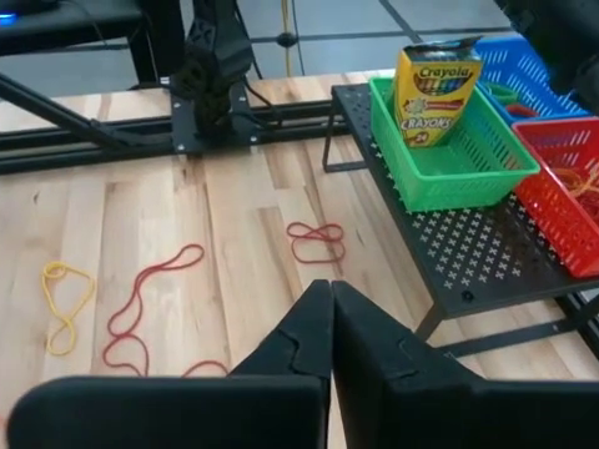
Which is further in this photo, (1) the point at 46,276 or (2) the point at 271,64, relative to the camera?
(2) the point at 271,64

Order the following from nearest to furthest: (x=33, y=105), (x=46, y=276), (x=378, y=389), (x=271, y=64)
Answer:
(x=378, y=389) < (x=46, y=276) < (x=33, y=105) < (x=271, y=64)

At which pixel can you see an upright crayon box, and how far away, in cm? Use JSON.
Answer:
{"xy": [437, 80], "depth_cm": 37.1}

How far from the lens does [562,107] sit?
44.3cm

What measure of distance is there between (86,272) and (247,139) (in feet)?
0.935

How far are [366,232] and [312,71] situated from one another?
6.742ft

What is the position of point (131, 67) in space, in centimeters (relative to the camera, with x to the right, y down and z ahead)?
(-35.0, -32.7, 83.9)

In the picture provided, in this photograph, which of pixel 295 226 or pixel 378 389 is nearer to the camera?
pixel 378 389

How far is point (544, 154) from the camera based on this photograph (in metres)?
0.404

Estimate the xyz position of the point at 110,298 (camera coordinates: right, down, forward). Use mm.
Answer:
(-212, 83, 451)

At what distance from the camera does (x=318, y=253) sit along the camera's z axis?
1.661 feet

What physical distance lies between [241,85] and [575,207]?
54.5 cm

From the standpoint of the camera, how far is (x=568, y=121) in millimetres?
383

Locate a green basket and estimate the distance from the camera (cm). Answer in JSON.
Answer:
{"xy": [463, 150], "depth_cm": 42.3}

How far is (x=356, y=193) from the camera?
576mm

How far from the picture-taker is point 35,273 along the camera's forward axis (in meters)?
0.465

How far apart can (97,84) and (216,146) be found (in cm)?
35.2

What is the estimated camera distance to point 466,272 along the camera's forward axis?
33.4 cm

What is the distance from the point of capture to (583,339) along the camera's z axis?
450 mm
